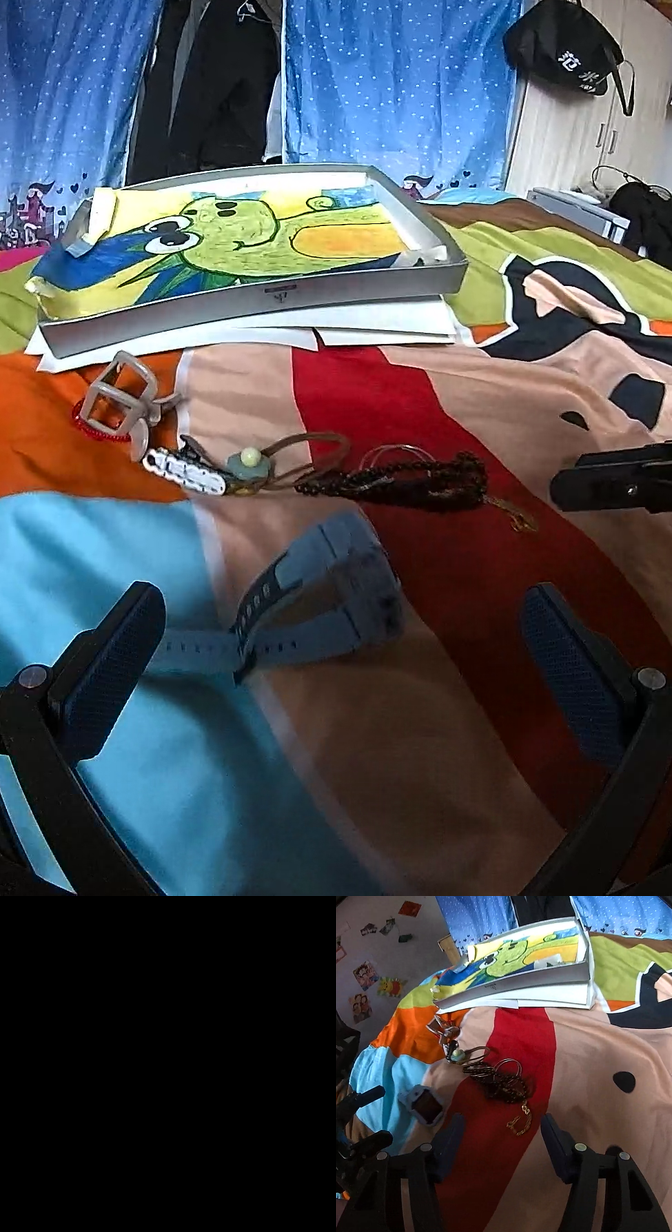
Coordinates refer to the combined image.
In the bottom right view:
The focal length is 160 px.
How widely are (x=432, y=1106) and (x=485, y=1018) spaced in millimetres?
178

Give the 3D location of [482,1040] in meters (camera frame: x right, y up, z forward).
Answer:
(-0.036, 0.040, 0.266)

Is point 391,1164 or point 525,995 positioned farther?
point 525,995

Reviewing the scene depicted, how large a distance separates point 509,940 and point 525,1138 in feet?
1.546

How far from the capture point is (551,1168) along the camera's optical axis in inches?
4.06

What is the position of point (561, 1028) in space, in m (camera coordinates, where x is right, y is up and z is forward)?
(0.081, 0.051, 0.212)

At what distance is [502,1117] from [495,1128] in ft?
0.050

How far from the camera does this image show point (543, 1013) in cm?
24.4

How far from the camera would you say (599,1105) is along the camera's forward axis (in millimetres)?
125

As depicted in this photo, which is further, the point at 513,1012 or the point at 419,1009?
the point at 419,1009

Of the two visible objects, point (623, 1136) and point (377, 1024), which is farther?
point (377, 1024)

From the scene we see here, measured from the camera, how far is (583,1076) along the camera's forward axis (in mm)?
158

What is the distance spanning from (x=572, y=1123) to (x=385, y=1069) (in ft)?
1.222

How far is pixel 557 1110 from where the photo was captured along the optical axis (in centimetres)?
14.8

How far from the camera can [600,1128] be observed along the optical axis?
11.1 centimetres

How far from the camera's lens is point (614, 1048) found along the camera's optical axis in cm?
15.9

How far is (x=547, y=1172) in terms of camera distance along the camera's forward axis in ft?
0.334
